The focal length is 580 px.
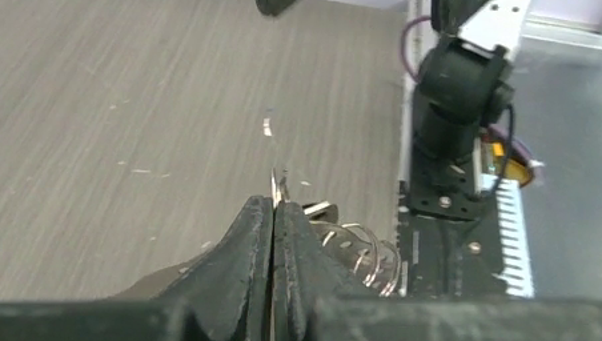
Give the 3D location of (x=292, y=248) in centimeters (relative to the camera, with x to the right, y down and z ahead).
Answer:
(-0.2, 1.4, 10.6)

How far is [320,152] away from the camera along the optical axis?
2.097 feet

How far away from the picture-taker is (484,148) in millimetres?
666

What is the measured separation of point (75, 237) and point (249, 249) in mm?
479

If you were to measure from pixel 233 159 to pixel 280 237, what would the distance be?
51.1 cm

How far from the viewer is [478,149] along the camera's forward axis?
0.657m

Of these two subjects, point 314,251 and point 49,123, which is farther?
point 49,123

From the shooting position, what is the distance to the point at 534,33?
2.708 ft

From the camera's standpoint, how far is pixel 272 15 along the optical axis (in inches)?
6.57

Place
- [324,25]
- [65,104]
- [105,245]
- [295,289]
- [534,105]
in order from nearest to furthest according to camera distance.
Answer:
1. [295,289]
2. [105,245]
3. [65,104]
4. [534,105]
5. [324,25]

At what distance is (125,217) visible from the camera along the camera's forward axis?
1.820 feet

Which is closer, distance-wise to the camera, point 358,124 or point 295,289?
point 295,289

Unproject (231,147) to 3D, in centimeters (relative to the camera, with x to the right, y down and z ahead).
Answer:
(-7.7, -2.6, 63.0)

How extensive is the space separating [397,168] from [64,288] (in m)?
0.355

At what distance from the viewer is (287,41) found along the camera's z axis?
767mm

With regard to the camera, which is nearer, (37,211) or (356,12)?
(37,211)

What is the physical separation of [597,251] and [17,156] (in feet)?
1.963

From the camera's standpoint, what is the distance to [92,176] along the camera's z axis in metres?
0.585

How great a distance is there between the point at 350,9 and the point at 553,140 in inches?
13.09

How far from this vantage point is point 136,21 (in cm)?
76.6

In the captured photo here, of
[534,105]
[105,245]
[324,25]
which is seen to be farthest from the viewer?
[324,25]

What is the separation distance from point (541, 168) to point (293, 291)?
0.629 m

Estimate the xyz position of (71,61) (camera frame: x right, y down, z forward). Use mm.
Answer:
(-286, -135, 698)
